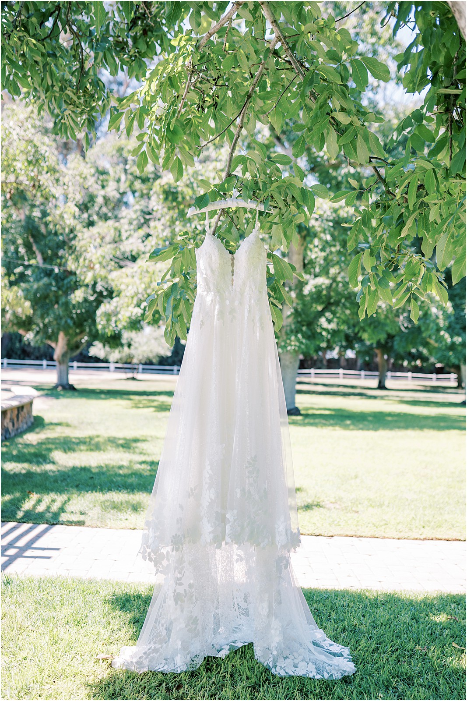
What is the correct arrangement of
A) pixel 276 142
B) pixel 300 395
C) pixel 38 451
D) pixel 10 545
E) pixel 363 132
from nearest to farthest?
pixel 363 132
pixel 10 545
pixel 38 451
pixel 276 142
pixel 300 395

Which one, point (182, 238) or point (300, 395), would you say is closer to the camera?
point (182, 238)

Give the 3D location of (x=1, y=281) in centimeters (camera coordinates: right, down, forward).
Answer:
(-524, -157, 1117)

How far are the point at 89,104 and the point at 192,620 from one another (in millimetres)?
3423

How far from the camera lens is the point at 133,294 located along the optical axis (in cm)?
1145

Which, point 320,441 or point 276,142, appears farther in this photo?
point 276,142

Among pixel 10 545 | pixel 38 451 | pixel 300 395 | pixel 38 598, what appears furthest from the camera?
pixel 300 395

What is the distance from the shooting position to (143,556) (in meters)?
2.34

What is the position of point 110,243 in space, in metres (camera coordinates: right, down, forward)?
(-3.46, -3.00, 13.84)

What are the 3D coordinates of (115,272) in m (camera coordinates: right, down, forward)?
(-2.92, -1.92, 12.19)

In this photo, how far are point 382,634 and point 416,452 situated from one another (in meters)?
6.38

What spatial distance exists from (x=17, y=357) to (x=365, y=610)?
3241 cm

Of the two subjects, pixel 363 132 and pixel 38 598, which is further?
pixel 38 598

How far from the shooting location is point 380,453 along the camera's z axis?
8.66 metres

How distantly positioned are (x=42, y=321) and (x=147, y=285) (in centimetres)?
608

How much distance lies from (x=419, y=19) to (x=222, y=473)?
2.10 m

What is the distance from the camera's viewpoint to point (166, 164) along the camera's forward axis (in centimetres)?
249

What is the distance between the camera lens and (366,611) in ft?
10.4

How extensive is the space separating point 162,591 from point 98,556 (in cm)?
180

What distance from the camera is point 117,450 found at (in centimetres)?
812

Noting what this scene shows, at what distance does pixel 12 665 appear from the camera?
2516 millimetres

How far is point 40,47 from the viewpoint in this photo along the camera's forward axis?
10.1 feet

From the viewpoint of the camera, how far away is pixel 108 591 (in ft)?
10.8
